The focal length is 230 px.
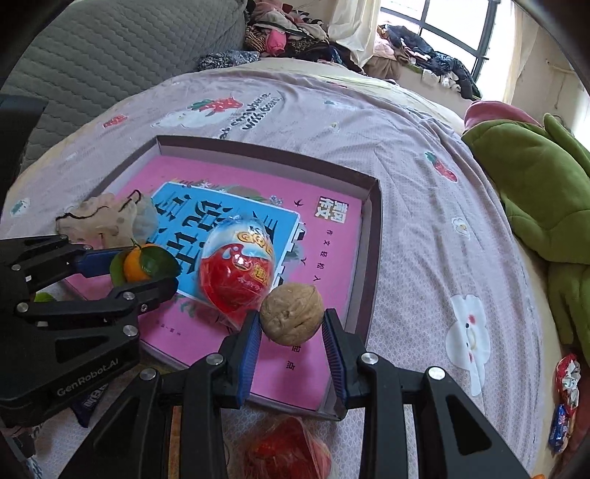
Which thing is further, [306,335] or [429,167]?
[429,167]

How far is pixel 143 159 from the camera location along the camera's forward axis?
0.770ft

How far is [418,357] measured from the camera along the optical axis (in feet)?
0.47

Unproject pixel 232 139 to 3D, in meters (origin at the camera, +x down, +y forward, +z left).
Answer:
(-0.172, 0.288, 0.088)

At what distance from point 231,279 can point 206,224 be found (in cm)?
9.8

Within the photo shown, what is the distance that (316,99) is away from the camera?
41.9 cm

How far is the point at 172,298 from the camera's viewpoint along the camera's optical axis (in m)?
0.15

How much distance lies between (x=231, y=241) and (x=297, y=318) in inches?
2.30

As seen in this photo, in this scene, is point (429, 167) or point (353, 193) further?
point (429, 167)

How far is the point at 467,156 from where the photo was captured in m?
0.34

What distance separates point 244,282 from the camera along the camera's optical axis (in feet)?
0.41

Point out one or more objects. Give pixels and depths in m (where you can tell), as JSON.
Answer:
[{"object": "tangerine", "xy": [136, 265], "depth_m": 0.123}, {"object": "red bag", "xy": [288, 453]}, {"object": "brown walnut", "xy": [291, 313], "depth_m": 0.104}]

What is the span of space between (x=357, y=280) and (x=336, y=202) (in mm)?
93

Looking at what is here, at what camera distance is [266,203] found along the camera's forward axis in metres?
0.22

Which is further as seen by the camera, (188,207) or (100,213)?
(188,207)

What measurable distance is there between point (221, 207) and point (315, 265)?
0.350 ft

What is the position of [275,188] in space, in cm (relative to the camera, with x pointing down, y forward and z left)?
(-7.3, 23.1, 1.9)

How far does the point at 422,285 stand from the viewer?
0.601ft
